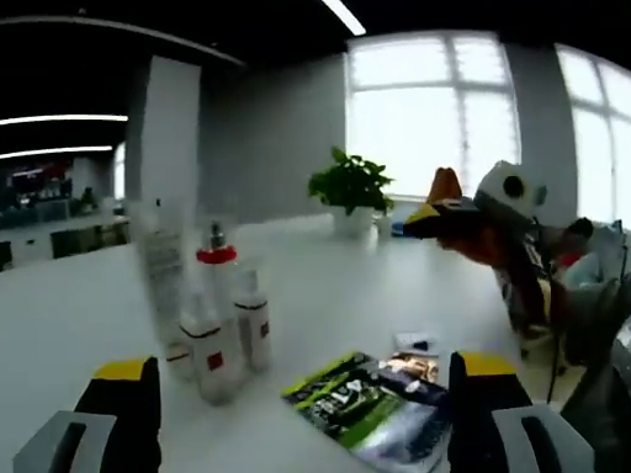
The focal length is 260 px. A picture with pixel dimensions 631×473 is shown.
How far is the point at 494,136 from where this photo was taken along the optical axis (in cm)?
183.8

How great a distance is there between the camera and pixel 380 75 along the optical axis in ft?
7.528

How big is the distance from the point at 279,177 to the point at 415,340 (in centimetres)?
279.1

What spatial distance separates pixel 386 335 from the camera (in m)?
0.332

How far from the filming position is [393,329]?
13.69 inches

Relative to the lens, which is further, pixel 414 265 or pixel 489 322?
pixel 414 265

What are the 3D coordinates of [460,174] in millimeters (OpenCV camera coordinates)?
(1332, -567, 2087)

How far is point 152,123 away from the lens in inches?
86.88

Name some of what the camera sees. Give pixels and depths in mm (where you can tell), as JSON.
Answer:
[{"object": "long white table", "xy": [38, 335]}, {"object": "potted plant", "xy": [350, 184], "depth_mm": 1029}]

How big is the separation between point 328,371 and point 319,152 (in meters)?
2.619

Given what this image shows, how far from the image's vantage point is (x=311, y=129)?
267.7 cm

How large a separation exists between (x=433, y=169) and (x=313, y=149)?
1252 millimetres

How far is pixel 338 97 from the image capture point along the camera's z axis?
8.164ft

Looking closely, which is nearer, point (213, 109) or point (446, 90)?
point (446, 90)

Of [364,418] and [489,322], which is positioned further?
[489,322]

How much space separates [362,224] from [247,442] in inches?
37.03

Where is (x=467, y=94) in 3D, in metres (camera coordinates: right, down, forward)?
(1.457, -1.332, 1.891)

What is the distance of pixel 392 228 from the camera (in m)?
1.109
